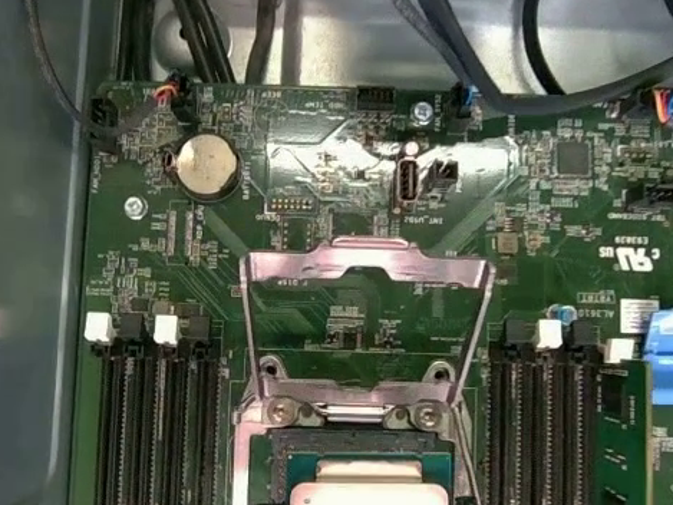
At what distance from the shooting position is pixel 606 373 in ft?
0.56

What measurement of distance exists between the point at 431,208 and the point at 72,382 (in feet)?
0.42

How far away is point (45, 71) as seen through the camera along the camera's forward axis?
0.526 ft

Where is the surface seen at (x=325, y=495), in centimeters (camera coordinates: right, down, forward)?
(-0.3, 6.3, 14.3)

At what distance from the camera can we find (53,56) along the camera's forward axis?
0.561ft

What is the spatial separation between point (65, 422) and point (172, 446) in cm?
3.4

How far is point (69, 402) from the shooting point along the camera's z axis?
17.7 centimetres

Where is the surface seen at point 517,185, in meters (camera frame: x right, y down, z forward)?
(0.061, -0.022, 0.193)

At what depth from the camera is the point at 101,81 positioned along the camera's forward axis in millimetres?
200

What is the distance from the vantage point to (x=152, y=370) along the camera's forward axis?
0.18 m

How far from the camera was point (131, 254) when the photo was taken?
18.8cm

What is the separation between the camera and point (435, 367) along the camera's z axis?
0.598 ft

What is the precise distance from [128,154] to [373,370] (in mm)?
109

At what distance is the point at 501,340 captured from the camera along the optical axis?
0.583 feet

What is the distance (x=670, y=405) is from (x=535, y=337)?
5.3 centimetres

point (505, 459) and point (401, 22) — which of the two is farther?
point (401, 22)

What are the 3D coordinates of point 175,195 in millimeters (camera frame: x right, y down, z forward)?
(-53, -19, 191)

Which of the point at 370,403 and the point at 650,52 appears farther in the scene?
the point at 650,52

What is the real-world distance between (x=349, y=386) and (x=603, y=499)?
8.4cm

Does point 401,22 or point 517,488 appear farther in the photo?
point 401,22

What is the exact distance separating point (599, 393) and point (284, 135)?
0.430 feet
